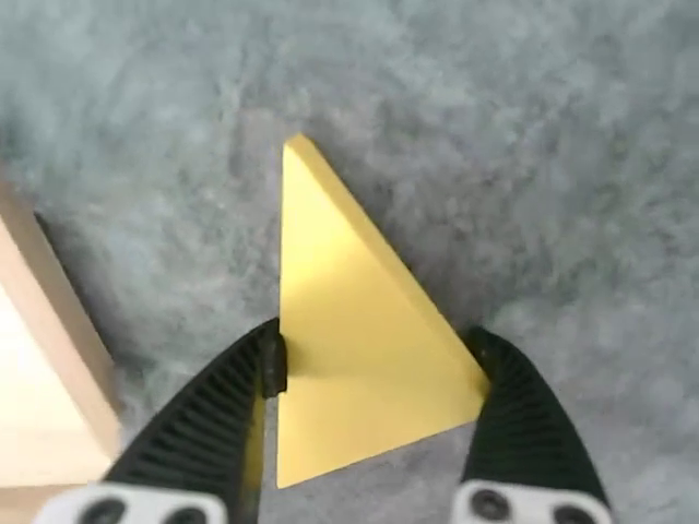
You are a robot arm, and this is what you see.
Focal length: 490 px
Depth comparison of point [194, 443] and point [13, 167]: the farther is point [13, 167].
Seen from the camera, point [458, 341] lies at a depth of 0.11 metres.
The estimated depth of point [575, 342] from the camera is 0.12 metres.
